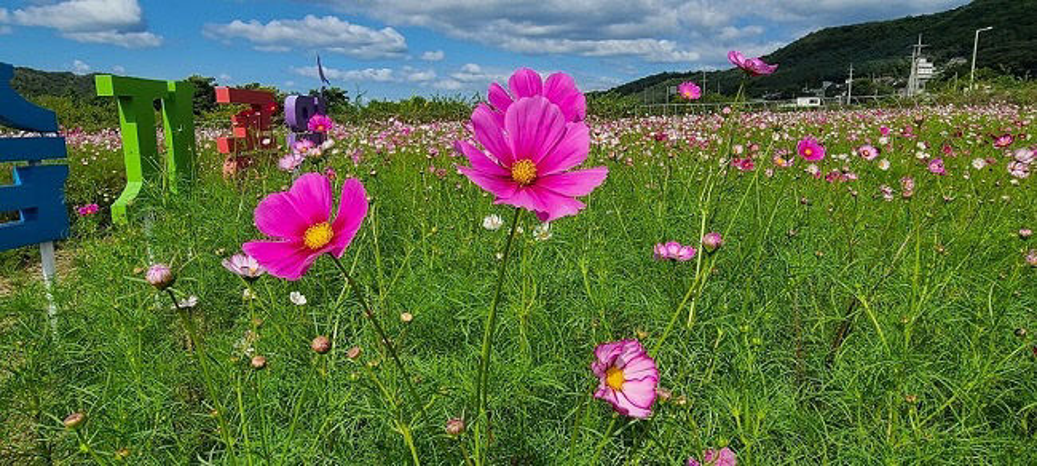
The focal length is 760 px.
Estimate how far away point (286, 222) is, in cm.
43.6
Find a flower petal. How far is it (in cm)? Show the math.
Location: (575, 181)
Edge pixels: (538, 185), (607, 176)
Span in pixels = √((607 − 538)² + (185 − 176)²) = 70 px
True span ≈ 3.7 cm
Distance from the camera = focal length × true span / span in pixels = 760 × 3.7 / 70 = 40.2 cm
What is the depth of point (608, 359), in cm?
45.5
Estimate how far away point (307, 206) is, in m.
0.440
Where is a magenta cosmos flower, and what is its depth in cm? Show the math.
Location: (532, 158)
Edge pixels: (473, 126), (592, 189)
Span in pixels = √((592 − 473)² + (189 − 126)²) = 135 px
True span ≈ 7.4 cm
Distance from the camera = focal length × true span / span in pixels = 760 × 7.4 / 135 = 41.7 cm
